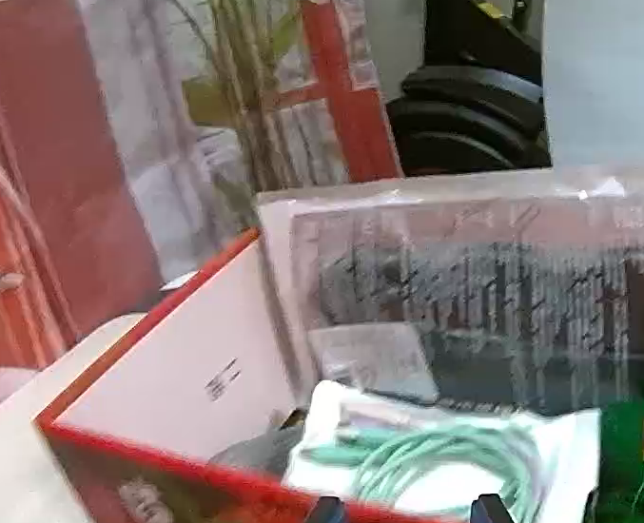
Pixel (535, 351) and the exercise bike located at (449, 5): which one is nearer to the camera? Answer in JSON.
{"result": "pixel (535, 351)"}
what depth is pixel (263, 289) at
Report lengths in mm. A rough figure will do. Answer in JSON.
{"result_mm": 433}
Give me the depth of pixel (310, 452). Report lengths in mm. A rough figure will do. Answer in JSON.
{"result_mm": 338}
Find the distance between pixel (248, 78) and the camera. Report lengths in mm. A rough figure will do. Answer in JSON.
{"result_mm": 766}
